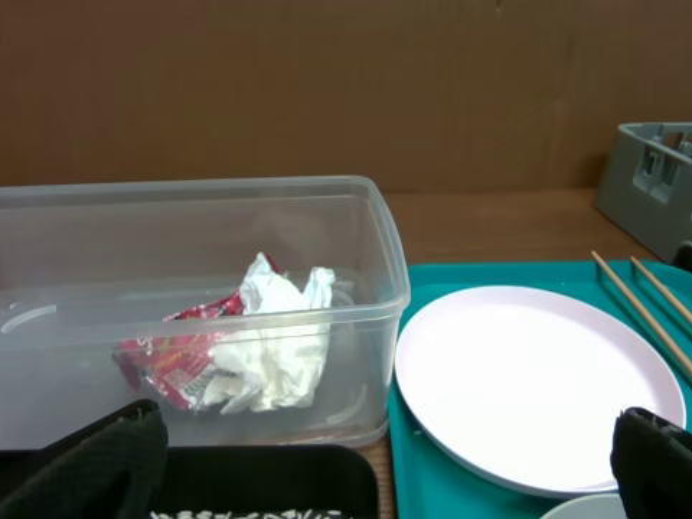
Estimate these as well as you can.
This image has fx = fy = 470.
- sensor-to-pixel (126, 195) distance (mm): 373
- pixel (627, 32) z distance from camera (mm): 523
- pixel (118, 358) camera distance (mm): 228
